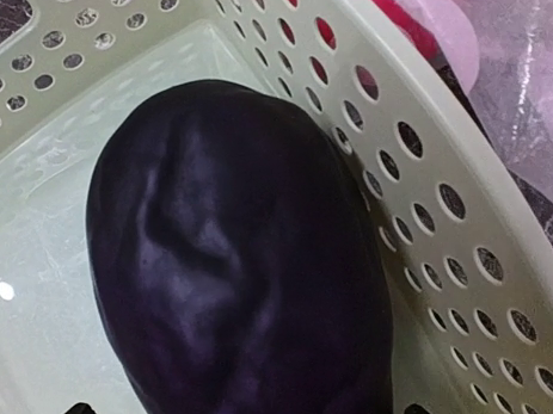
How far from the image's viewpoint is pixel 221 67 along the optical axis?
15.7 centimetres

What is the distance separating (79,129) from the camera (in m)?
0.15

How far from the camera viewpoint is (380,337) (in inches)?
3.38

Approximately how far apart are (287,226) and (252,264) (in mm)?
10

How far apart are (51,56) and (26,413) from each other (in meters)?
0.14

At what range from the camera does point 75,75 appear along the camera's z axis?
0.480ft

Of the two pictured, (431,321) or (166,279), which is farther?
(431,321)

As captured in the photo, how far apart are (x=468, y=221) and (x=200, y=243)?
0.05 meters

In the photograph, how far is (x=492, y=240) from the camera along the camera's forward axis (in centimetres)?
6.8

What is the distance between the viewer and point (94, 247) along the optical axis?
8.8 cm

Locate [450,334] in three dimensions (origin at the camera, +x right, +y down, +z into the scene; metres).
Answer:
(0.052, 0.037, 0.111)

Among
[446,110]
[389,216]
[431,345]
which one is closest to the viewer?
[446,110]

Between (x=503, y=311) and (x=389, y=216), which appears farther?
(x=389, y=216)

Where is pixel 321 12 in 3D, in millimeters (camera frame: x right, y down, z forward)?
(10, -41, 80)

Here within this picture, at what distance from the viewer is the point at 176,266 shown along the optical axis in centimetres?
7.6

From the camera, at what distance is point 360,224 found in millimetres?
94

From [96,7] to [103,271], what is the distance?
98 millimetres
